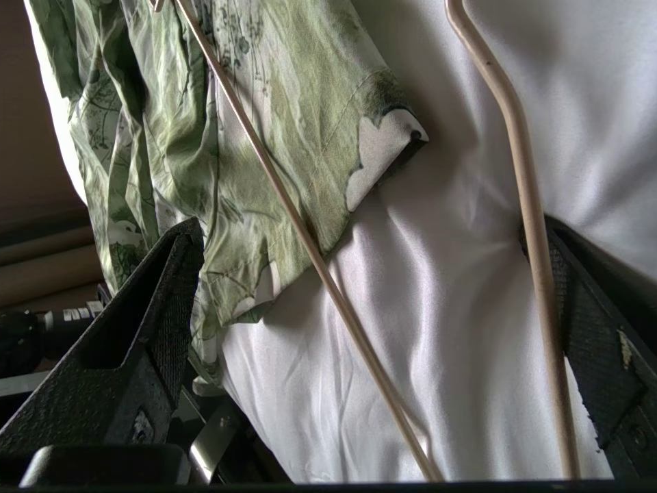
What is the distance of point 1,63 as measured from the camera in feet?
4.483

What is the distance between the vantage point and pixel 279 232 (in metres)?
0.205

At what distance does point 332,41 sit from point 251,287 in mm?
126

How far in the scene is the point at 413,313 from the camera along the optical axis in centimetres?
13.1

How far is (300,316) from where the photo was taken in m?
0.205

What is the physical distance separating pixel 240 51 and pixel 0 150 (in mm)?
1605

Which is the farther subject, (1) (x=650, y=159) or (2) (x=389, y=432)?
(2) (x=389, y=432)

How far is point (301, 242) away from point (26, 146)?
163.0 centimetres

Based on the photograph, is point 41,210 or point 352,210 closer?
point 352,210

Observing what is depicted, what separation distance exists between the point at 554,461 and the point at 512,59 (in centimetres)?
9.3

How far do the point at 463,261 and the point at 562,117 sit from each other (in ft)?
0.137

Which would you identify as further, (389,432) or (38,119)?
(38,119)

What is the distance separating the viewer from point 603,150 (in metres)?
0.078

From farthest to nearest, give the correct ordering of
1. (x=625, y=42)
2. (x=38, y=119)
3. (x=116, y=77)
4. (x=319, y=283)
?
(x=38, y=119), (x=116, y=77), (x=319, y=283), (x=625, y=42)

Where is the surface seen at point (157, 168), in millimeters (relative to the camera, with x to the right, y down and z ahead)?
(-122, -55, 311)

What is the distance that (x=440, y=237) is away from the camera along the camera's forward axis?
11.6 centimetres

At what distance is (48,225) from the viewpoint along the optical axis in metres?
1.459

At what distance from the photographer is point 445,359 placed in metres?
0.124

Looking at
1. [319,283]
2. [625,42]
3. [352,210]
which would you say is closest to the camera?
[625,42]

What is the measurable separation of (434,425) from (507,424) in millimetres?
28

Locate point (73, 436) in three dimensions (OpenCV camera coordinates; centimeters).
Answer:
(-3.6, 2.7, 6.1)

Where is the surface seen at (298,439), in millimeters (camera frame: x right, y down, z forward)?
(-17, 110, 249)

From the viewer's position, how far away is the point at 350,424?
187 mm
